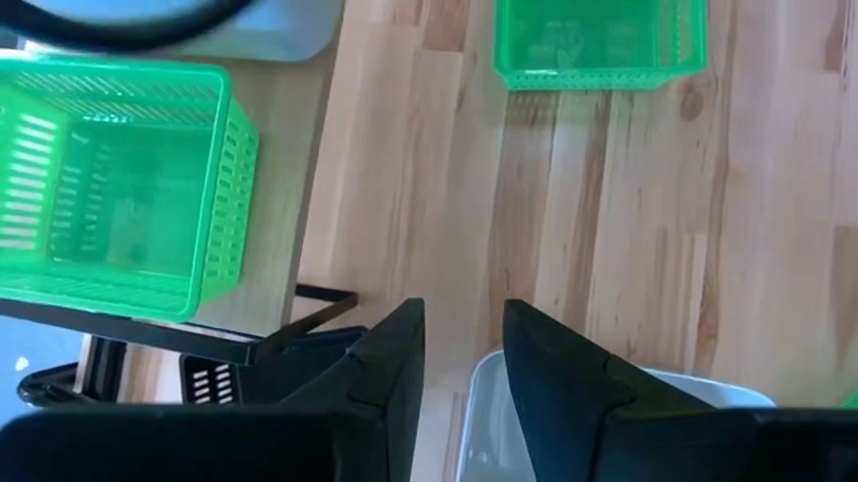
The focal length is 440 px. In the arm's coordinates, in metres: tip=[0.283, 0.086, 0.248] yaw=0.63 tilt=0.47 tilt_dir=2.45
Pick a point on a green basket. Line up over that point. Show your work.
Green basket: at (129, 135)
Spot straight below the gripper: (484, 301)
Gap right in the image ≈ -0.203 m
Gap up in the image ≈ 0.098 m
Image right, in the arm's axes = (cos(yaw), sin(yaw)) = (cos(0.63), sin(0.63)) = (0.808, 0.589)
Image up, in the arm's axes = (-sin(yaw), cos(yaw)) = (-0.589, 0.808)
Move = gap right * image right + gap up * image up = -0.203 * (0.808, 0.589) + 0.098 * (-0.589, 0.808) = (-0.222, -0.040) m
Target = tip + move = (0.283, 0.086) + (-0.222, -0.040) = (0.061, 0.046) m
Distance to move = sqrt((-0.222)^2 + (-0.040)^2) = 0.226 m
Already lined up (within 0.02 m)? 0.226 >= 0.02, so no
